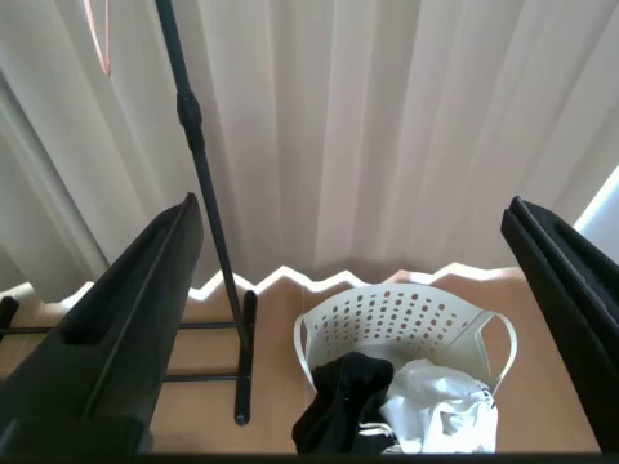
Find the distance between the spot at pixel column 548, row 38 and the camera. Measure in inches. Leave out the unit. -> 31.7
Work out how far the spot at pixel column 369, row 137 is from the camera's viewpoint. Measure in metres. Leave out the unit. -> 0.988
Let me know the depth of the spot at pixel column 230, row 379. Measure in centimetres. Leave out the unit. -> 120.2
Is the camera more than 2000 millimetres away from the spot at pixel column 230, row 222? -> nope
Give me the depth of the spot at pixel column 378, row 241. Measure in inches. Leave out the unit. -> 49.3
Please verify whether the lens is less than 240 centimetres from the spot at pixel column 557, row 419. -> yep
